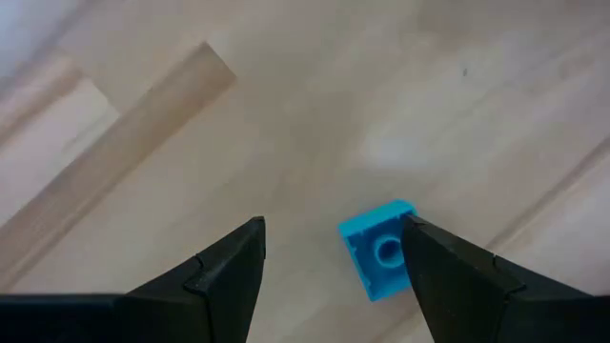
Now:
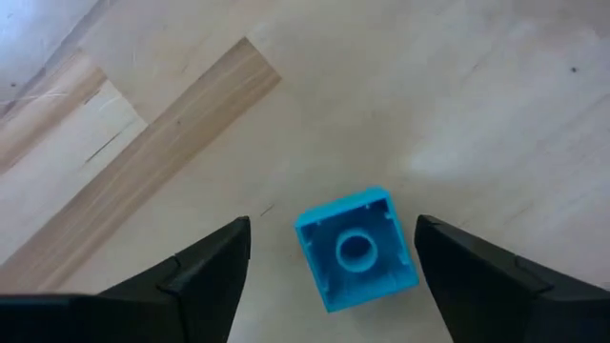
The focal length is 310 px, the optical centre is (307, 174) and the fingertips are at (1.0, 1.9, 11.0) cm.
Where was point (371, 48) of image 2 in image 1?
[310, 53]
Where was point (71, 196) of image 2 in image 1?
[54, 176]
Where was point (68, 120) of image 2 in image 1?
[48, 111]
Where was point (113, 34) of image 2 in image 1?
[89, 38]
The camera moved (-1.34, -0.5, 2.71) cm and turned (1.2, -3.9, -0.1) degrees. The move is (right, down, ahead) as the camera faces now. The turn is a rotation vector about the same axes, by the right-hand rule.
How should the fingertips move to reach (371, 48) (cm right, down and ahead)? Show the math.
Match in image 1: (310, 53)
Lens distortion: small
With the camera's turn undone = (310, 53) rotated by (-1.2, 3.9, 0.1) degrees = (331, 60)
Parallax in x = 331 − 371 = -40 px
Pixels from centre = 331 − 307 = 24 px
Depth = (focal length × move right − pixels from centre × move ahead) / parallax = (310 × (-1.34) − 24 × 2.71) / (-40) = (-415.4 − 65.04) / (-40) = -480.44 / (-40) = 12.0 cm
Right of the camera = (x − centre x) × depth / focal length = (371 − 307) × 12.0 / 310 = 2.5 cm
Down from the camera = (y − centre y) × depth / focal length = (48 − 174) × 12.0 / 310 = -4.9 cm
From the fingertips = (right, down, depth) − fingertips = (2.5, -4.9, 12.0) − (1.0, 1.9, 11.0) = (1.5, -6.8, 1.0) cm
Between the fingers? no
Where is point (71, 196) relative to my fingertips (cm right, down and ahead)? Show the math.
Match in image 1: (54, 176)
Lens distortion: small, but the parallax is too slight for a reliable depth
Estimated depth ≈ 12.4 cm
Right of the camera ≈ -9.6 cm
Down from the camera ≈ 0.9 cm
From the fingertips = (right, down, depth) − fingertips = (-9.6, 0.9, 12.4) − (1.0, 1.9, 11.0) = (-10.6, -1.0, 1.4) cm
Between the fingers? no
